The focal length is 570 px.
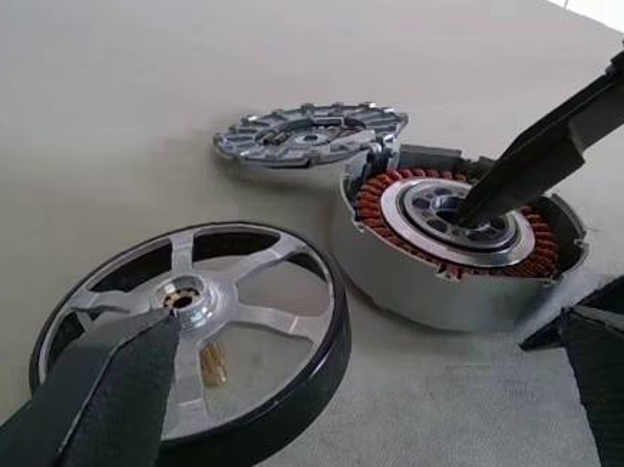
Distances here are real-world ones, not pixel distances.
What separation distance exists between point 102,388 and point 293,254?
10.4cm

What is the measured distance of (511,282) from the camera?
181 mm

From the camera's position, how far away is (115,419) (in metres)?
0.071

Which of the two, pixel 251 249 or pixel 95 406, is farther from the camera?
pixel 251 249

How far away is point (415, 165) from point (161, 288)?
140 millimetres

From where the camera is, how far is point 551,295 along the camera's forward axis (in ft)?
0.650

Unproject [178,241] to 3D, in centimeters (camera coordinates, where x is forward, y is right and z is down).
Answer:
(17.2, -4.1, 0.3)

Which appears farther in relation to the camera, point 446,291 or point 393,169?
point 393,169

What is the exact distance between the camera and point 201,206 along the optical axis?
0.230m

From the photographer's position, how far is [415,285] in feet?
0.615

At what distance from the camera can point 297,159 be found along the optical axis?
0.831 feet

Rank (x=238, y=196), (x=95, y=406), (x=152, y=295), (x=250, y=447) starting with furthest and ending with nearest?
(x=238, y=196), (x=152, y=295), (x=250, y=447), (x=95, y=406)

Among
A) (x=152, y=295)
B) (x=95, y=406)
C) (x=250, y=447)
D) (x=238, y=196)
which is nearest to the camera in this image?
(x=95, y=406)

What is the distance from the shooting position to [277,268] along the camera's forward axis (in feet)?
0.634

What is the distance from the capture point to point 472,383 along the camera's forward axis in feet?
0.570

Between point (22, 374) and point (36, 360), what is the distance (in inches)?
0.59

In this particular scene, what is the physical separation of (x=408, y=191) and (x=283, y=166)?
6.0 centimetres

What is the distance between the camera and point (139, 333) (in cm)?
8.2

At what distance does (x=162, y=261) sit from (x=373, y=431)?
0.081 meters

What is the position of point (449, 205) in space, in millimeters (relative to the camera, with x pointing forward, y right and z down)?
(224, 55, -11)

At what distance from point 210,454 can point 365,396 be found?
0.060 m

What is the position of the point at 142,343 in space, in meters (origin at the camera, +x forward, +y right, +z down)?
(0.083, -0.025, 0.017)

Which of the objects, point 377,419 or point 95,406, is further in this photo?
point 377,419
